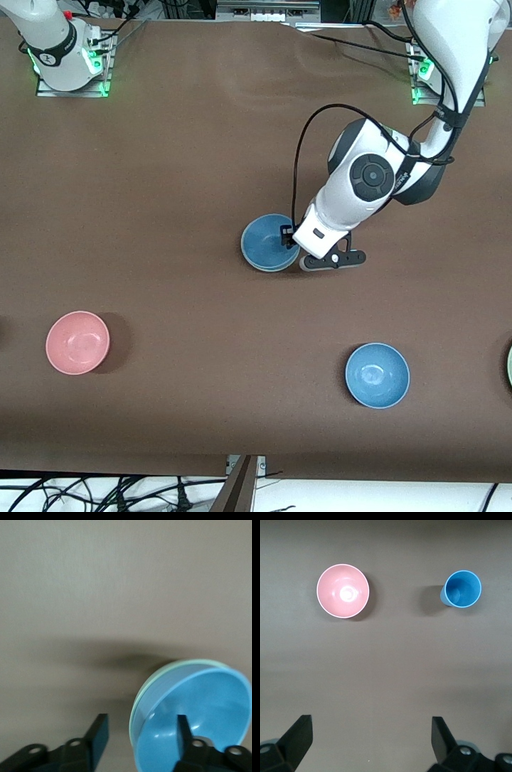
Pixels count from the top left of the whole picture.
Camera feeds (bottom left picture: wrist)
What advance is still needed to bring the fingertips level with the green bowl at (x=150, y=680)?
Approximately 5.3 cm
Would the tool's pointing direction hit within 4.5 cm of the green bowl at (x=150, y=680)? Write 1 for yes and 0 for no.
1
